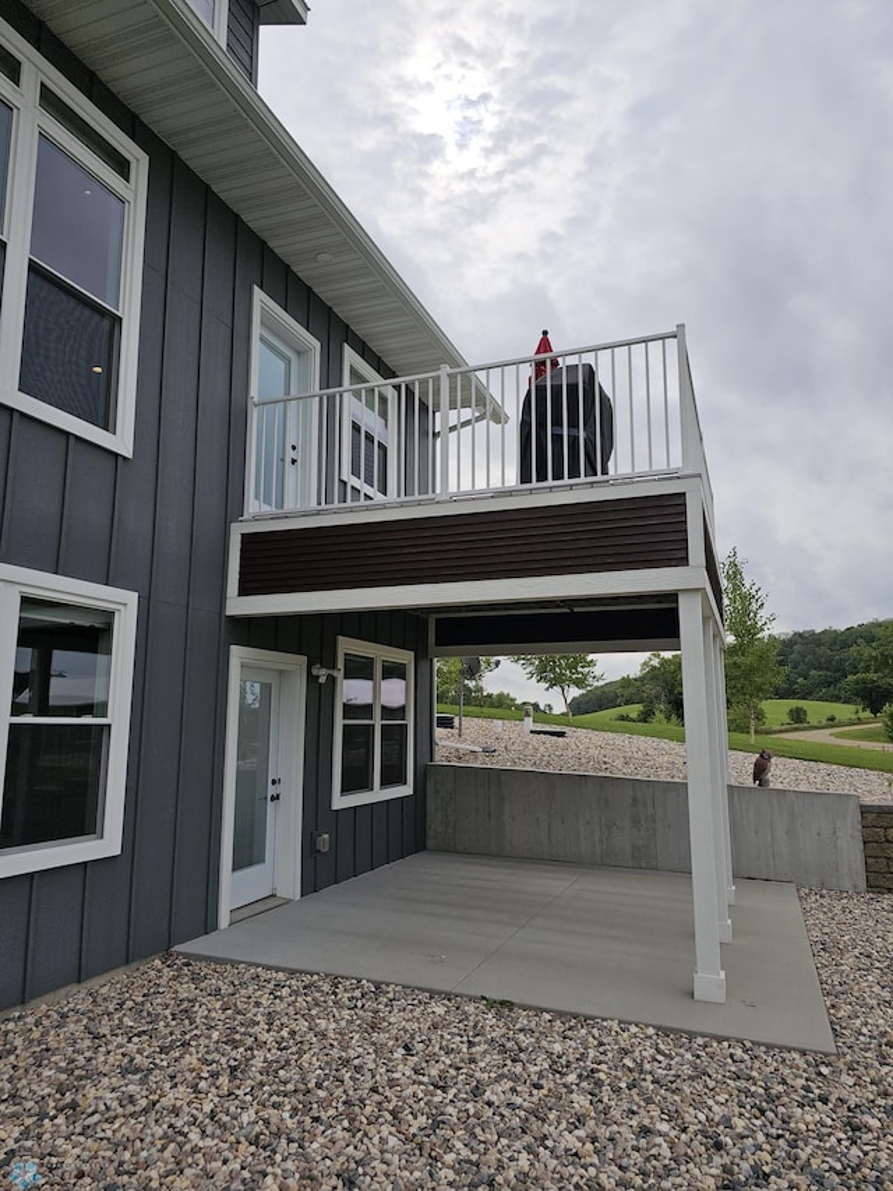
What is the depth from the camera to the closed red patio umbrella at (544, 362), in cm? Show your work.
Edge pixels: (544, 330), (541, 379)
Real size parallel to the image plane ≈ 35.5 cm
Apparent size = √((544 − 541)² + (379 − 330)²) = 49 px
Focal length ≈ 760 px
Depth = focal length × real size / apparent size = 760 × 35.5 / 49 = 550.6 cm
